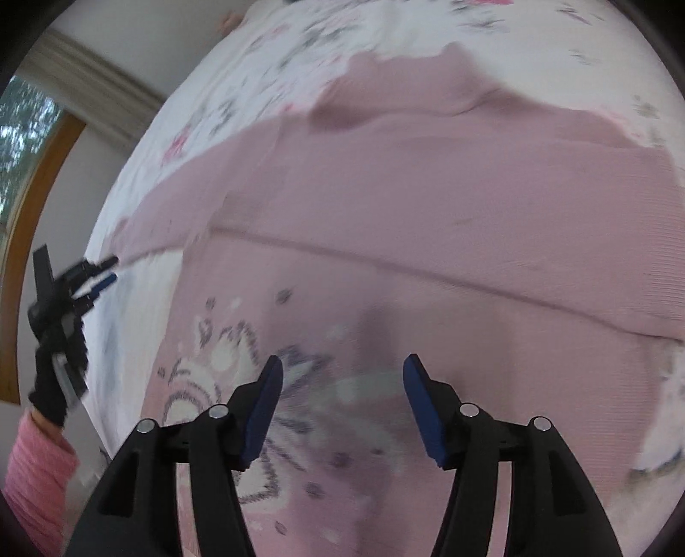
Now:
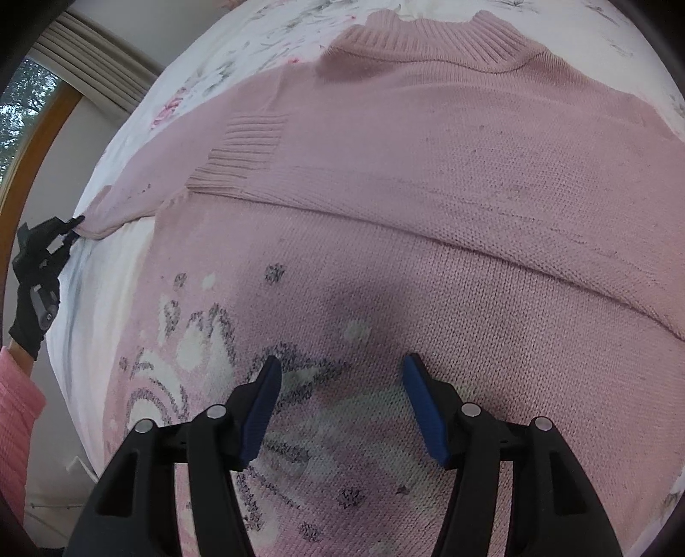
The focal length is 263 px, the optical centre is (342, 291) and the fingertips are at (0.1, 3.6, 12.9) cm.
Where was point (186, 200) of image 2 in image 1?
[208, 238]
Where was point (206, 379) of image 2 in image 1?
[236, 376]
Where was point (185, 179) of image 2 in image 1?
[206, 220]
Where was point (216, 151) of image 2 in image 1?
[230, 196]
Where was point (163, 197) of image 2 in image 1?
[186, 233]
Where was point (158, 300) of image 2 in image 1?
[192, 319]
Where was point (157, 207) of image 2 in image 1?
[182, 242]
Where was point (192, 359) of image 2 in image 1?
[224, 362]
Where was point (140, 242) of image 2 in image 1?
[169, 272]
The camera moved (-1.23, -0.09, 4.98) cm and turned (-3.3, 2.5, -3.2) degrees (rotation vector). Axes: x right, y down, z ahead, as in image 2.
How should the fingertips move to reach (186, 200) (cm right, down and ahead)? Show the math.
Match in image 1: (208, 238)
Lens distortion: too large to triangulate
Estimated depth ≈ 19.1 cm
Right of the camera ≈ -13.7 cm
Down from the camera ≈ -8.0 cm
From the fingertips = (right, down, depth) - fingertips = (-13.7, -8.0, 19.1) - (0.1, 3.6, 12.9) = (-13.8, -11.6, 6.2) cm
If I closed now, would that point be between the fingertips? no
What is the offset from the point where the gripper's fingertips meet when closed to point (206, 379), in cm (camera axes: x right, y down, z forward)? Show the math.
Match in image 1: (236, 376)
Lens distortion: too large to triangulate
Estimated depth ≈ 13.9 cm
Right of the camera ≈ -8.3 cm
Down from the camera ≈ 5.4 cm
From the fingertips = (right, down, depth) - fingertips = (-8.3, 5.4, 13.9) - (0.1, 3.6, 12.9) = (-8.4, 1.8, 1.0) cm
If I closed now, would that point be between the fingertips? no
